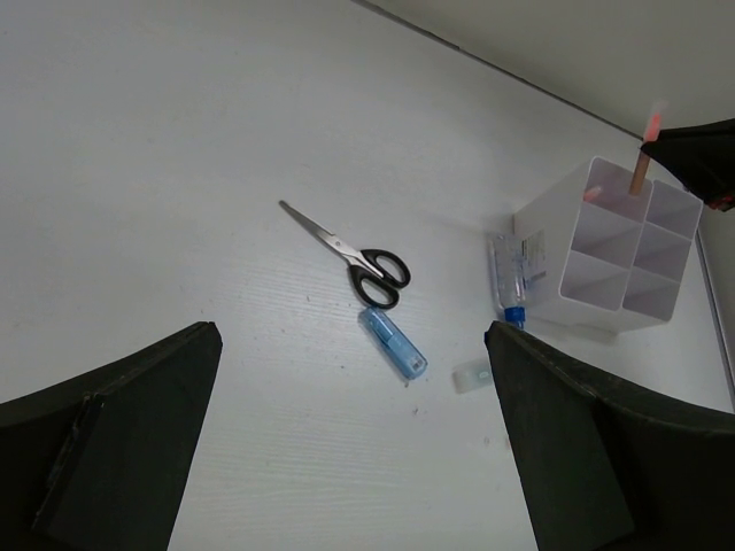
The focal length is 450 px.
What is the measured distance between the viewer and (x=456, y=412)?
0.464 meters

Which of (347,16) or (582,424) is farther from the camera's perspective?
(347,16)

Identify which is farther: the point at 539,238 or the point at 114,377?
the point at 539,238

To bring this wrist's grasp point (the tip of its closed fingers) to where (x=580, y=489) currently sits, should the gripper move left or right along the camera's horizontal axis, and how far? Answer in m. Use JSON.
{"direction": "right", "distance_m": 0.046}

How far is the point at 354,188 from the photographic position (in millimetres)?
494

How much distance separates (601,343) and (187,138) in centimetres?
55.2

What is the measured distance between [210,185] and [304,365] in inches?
7.52

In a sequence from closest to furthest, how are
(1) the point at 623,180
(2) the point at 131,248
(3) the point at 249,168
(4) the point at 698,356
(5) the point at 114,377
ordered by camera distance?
(5) the point at 114,377
(2) the point at 131,248
(3) the point at 249,168
(1) the point at 623,180
(4) the point at 698,356

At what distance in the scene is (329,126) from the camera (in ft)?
1.658

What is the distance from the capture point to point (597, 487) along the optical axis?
0.080 m

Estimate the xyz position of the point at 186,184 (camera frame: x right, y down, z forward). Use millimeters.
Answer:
(-170, -90, 413)

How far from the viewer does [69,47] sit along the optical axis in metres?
0.405

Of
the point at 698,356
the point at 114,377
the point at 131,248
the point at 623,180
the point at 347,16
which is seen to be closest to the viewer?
the point at 114,377

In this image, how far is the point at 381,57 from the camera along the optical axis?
57.7 centimetres

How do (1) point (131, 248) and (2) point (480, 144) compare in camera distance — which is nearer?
(1) point (131, 248)

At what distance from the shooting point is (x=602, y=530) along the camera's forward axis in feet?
0.259

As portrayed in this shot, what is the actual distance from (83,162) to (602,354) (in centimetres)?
61.8

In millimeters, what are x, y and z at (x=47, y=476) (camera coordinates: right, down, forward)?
(-52, 31, 72)

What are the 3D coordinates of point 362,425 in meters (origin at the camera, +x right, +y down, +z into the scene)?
(-0.008, 0.133, 0.416)

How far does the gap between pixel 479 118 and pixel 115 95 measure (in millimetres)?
446

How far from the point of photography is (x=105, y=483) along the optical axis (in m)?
0.087

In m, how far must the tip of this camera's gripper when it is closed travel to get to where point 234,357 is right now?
0.265

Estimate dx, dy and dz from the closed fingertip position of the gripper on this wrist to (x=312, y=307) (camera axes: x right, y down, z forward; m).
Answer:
(-0.050, 0.008, 0.281)

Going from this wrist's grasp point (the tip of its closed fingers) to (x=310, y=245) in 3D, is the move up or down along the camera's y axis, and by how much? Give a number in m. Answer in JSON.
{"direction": "up", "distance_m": 0.053}

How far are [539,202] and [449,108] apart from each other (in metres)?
0.178

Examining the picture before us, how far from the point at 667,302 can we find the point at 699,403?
20.2cm

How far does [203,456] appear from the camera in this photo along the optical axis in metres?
0.352
